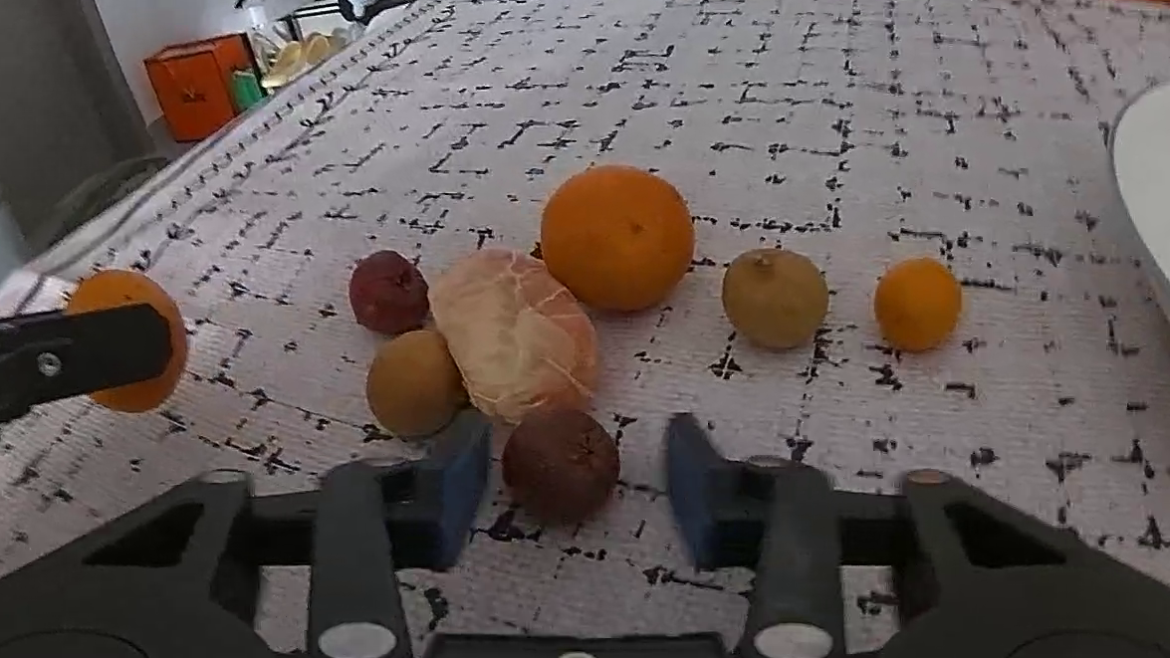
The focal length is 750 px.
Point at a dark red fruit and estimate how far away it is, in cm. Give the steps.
Pixel: (560, 464)
Edges: (519, 423), (603, 508)
Span in pixels = √((603 - 519)² + (508 - 423)²) = 120 px
Real span ≈ 2.7 cm
Depth = focal length × real span / span in pixels = 750 × 2.7 / 120 = 16.9 cm
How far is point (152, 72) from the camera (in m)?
2.302
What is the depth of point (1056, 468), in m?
0.142
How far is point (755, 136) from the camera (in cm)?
27.4
